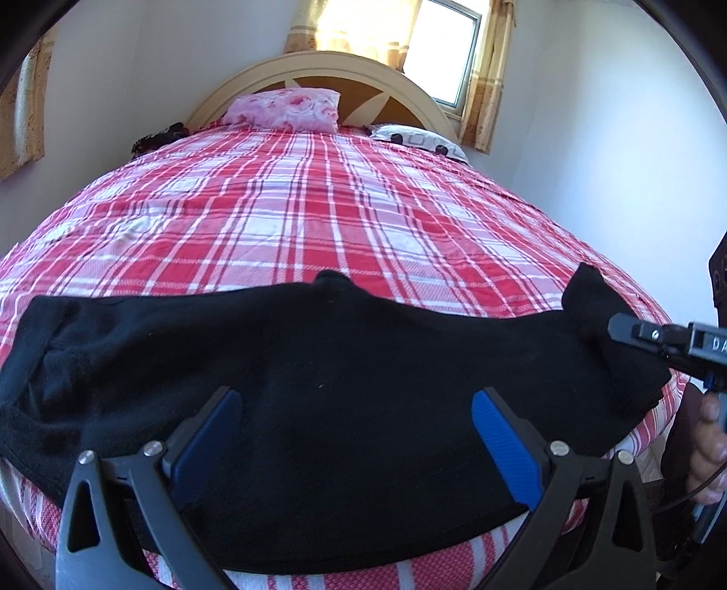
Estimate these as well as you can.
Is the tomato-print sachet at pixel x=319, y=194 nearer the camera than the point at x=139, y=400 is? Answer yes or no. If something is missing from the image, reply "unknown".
unknown

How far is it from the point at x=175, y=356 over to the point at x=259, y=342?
~49mm

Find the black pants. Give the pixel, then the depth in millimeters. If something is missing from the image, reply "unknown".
x=317, y=363, 148mm

